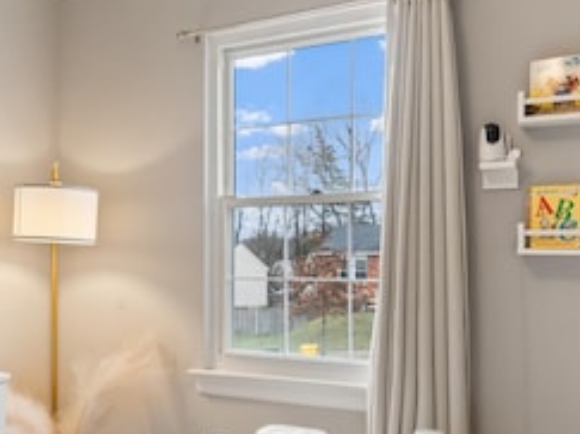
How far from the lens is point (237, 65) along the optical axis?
2.67m

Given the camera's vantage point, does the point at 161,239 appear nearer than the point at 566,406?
No

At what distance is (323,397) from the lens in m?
2.31

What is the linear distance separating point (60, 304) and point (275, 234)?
1.09m

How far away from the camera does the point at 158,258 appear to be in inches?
104

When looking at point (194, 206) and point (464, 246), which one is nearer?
point (464, 246)

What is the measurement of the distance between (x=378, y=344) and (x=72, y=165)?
165cm

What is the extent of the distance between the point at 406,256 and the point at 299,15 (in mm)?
1010

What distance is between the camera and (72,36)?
2.91 m

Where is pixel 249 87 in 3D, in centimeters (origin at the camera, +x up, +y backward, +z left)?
(53, -264, 18)

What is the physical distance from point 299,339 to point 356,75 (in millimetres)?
1040

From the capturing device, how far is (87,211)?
8.16 feet

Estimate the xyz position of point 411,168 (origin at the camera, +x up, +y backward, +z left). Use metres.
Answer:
(0.16, -2.14, -0.40)

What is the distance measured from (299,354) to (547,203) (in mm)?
1054

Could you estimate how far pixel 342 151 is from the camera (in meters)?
2.44

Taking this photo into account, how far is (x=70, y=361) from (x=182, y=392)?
60 centimetres

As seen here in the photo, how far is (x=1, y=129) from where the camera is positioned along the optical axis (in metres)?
2.65

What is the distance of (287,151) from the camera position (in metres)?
2.54

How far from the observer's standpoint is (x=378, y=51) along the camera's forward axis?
94.6 inches

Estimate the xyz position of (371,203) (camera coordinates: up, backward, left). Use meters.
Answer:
(0.04, -2.38, -0.29)

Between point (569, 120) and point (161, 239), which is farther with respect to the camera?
point (161, 239)
